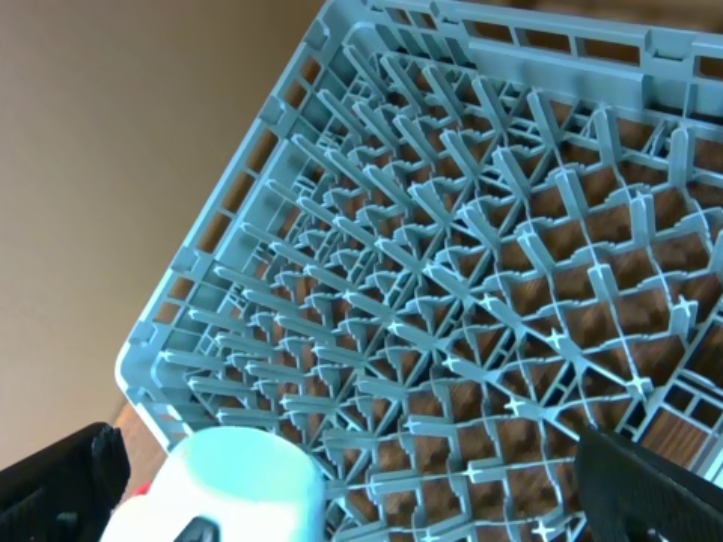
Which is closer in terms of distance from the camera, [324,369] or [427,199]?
[427,199]

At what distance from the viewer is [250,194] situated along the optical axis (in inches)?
21.48

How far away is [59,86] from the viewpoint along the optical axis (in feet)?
1.481

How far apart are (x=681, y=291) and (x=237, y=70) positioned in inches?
19.84

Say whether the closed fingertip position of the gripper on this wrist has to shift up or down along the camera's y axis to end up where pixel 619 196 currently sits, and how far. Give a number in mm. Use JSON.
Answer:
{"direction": "up", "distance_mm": 94}

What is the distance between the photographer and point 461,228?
1.513 ft

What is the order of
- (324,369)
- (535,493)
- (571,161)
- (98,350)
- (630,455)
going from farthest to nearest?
(98,350) → (324,369) → (571,161) → (535,493) → (630,455)

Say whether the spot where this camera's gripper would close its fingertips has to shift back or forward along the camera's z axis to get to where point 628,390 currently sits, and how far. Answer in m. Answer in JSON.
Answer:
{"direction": "forward", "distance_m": 0.254}

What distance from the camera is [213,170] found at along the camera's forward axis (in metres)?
0.608

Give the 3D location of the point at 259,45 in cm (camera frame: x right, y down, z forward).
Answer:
(-12.1, -26.9, 57.7)

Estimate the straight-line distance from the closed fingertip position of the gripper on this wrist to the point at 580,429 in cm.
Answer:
33.7

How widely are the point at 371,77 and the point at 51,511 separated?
0.533 meters

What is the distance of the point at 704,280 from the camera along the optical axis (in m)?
0.360

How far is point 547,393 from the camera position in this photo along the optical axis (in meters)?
0.386

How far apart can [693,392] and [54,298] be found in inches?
23.90

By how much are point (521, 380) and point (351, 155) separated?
284mm

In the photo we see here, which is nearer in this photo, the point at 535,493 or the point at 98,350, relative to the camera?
the point at 535,493

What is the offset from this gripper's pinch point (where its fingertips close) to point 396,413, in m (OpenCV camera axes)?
(0.035, 0.096, 0.356)

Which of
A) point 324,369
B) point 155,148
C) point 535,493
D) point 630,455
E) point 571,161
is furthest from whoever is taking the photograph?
point 155,148

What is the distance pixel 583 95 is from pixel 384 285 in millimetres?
245

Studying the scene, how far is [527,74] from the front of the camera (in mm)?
448

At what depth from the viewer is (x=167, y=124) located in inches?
21.34

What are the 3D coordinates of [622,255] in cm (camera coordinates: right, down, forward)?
(20.9, -1.3, 39.3)

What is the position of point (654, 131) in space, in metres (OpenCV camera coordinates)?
(0.240, -0.114, 0.402)

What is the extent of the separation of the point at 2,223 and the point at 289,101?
12.36 inches

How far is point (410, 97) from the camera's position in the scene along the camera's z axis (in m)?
0.508

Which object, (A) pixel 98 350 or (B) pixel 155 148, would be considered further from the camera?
(A) pixel 98 350
